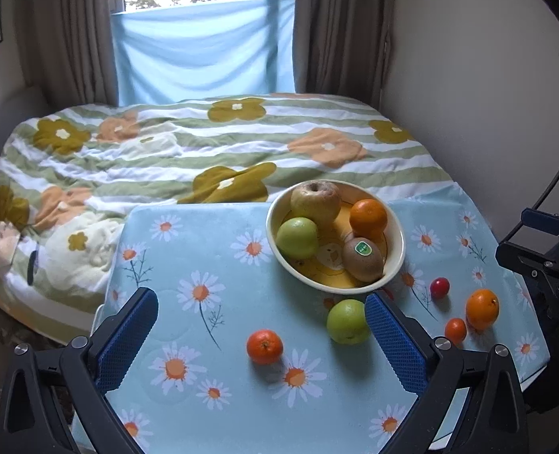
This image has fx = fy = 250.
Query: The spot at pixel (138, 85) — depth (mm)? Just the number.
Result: 1164
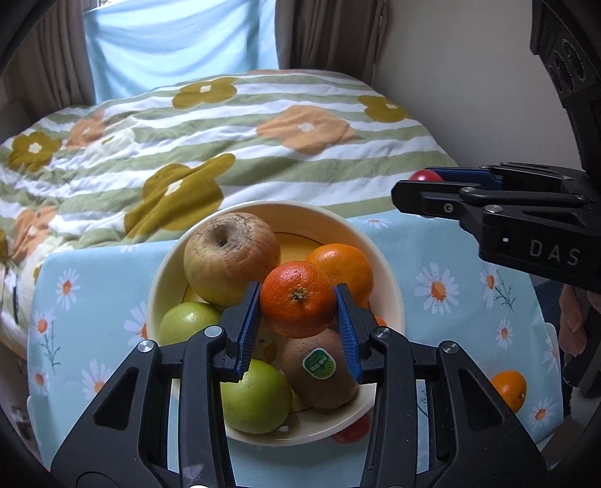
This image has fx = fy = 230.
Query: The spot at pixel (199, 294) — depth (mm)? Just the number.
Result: 143
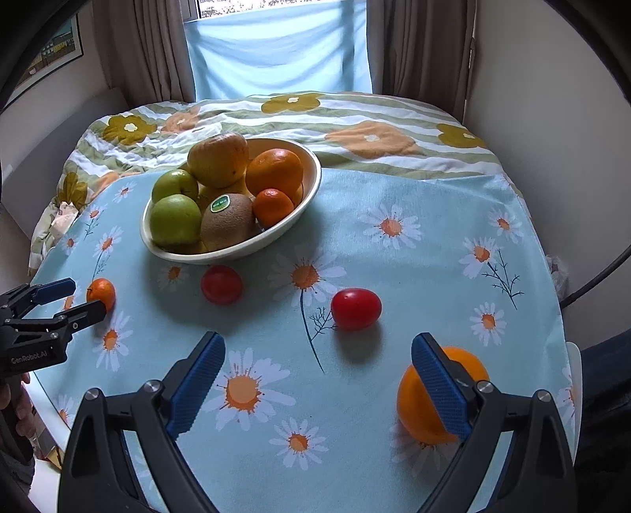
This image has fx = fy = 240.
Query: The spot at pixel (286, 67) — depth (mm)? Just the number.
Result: 1059
